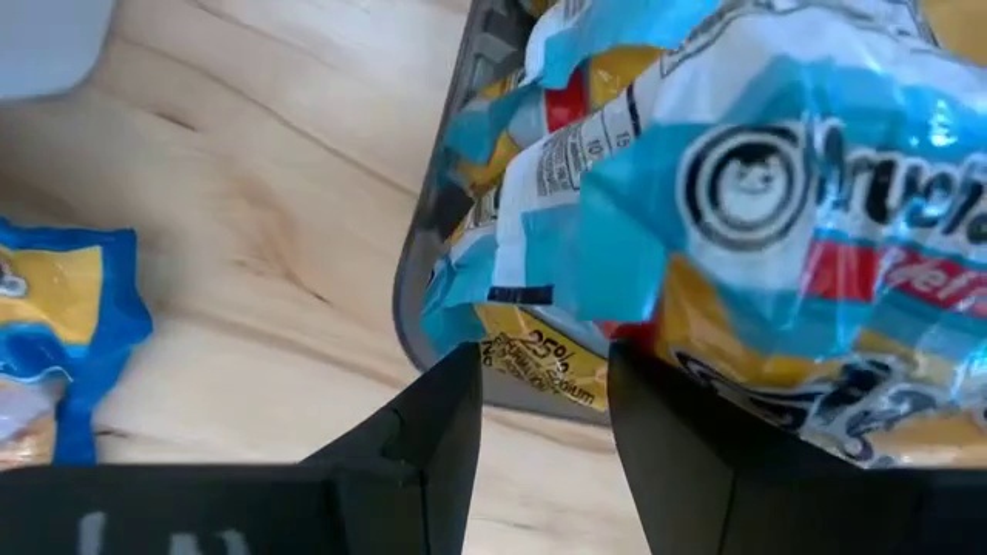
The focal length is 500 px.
1. Does the TCP fall short of the blue-trimmed crinkly plastic noodle packet at 73,313 after 0.02 meters along its heading? Yes or no?
Yes.
2. L/R offset to the blue-trimmed crinkly plastic noodle packet at 73,313 from the tips? [meters]
left by 0.133
